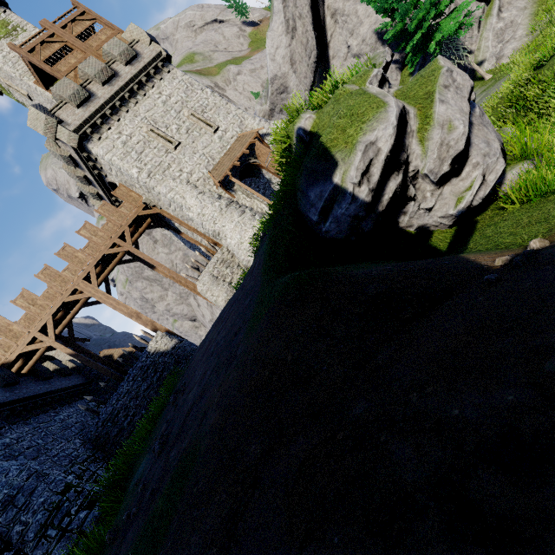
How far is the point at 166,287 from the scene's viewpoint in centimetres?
5591

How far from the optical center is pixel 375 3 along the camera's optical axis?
21438mm

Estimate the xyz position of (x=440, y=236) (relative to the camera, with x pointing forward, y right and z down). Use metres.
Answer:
(7.07, 4.14, -1.05)

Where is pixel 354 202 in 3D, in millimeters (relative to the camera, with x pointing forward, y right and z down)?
(6309, 1745, -1705)

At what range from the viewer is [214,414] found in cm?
484

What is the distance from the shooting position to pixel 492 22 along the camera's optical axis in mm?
23812

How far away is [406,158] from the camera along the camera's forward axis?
629 cm

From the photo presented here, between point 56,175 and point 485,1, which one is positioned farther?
point 56,175

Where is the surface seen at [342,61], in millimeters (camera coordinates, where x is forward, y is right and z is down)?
(28484, 6721, -22209)

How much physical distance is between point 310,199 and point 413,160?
8.17 ft

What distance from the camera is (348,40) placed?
2750cm

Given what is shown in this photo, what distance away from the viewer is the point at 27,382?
60.7 feet

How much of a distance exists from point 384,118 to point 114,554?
10109 millimetres

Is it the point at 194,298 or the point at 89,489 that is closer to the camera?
the point at 89,489

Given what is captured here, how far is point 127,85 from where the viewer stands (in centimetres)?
2039

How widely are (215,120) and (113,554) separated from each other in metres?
24.1

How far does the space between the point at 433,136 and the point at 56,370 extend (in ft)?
96.2

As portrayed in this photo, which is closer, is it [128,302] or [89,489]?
[89,489]

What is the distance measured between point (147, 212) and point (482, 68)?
102ft

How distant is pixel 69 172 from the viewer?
2261 cm

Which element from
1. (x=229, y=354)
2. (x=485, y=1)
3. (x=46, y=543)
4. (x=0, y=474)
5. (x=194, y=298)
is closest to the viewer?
(x=229, y=354)

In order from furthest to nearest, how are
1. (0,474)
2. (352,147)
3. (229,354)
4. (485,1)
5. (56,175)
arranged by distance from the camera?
(56,175) > (485,1) > (0,474) > (229,354) > (352,147)

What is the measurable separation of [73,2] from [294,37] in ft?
60.0
